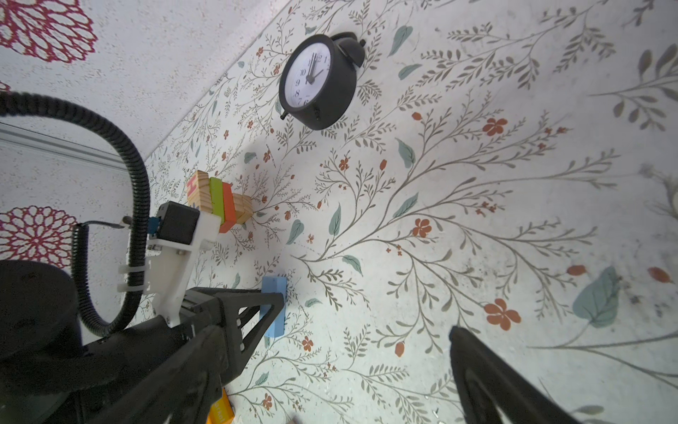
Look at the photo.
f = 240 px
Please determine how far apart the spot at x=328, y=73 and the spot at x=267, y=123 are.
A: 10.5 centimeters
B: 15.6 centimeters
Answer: B
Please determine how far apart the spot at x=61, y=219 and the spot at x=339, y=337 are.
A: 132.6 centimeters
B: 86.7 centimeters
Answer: B
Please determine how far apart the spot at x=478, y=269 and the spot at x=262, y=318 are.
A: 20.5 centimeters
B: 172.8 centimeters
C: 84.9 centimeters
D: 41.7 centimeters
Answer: A
